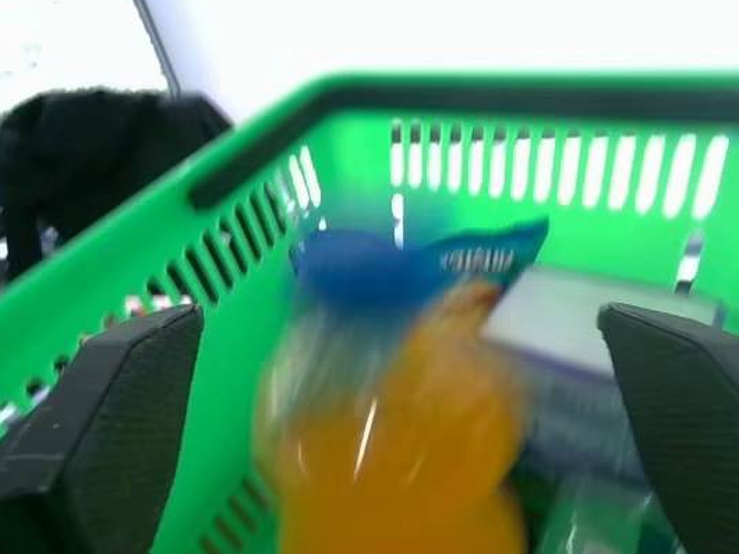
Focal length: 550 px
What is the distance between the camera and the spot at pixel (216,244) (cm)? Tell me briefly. Maybe 27.7 cm.
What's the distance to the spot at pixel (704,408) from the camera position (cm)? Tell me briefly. That's 7.5 cm.
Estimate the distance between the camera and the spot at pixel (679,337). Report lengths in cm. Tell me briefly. Maybe 8.1 cm.
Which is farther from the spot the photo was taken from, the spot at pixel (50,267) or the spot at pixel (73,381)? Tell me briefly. That would be the spot at pixel (50,267).
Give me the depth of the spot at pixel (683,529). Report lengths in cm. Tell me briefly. Looks like 8.0 cm.
